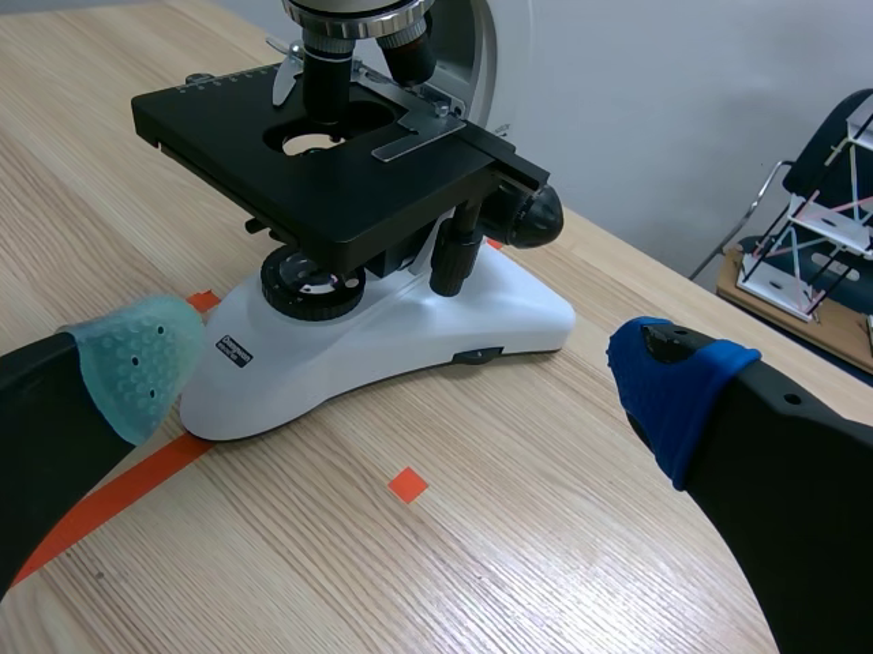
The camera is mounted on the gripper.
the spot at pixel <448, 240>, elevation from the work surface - 123 millimeters
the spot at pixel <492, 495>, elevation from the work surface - 0 millimeters
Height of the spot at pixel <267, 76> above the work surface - 183 millimeters
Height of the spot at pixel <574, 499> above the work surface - 0 millimeters
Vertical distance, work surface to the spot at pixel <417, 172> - 183 millimeters
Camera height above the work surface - 313 millimeters
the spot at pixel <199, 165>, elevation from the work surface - 175 millimeters
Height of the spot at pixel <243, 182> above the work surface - 181 millimeters
